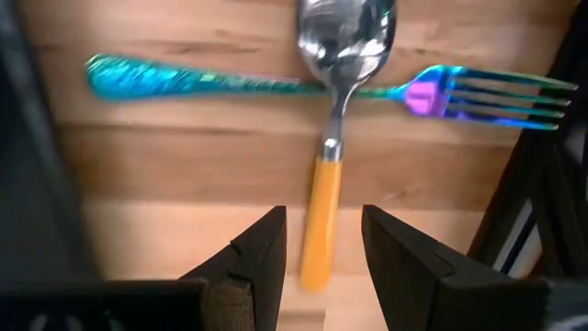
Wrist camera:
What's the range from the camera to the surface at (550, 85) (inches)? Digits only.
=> 5.3
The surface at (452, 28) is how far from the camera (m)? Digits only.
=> 0.127
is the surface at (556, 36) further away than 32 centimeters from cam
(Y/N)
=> N
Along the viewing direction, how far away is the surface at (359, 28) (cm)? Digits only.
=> 11.2
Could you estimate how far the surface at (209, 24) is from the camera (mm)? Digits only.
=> 119
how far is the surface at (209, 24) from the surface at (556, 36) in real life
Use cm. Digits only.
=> 15.2
